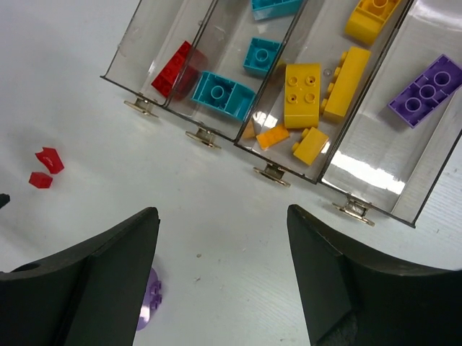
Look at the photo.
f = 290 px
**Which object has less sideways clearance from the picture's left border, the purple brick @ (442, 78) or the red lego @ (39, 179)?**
the red lego

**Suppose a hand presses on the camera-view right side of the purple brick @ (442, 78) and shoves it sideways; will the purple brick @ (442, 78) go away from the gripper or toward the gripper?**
toward the gripper

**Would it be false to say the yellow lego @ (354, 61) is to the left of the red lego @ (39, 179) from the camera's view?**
yes

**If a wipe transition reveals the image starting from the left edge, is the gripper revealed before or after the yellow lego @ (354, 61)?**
before

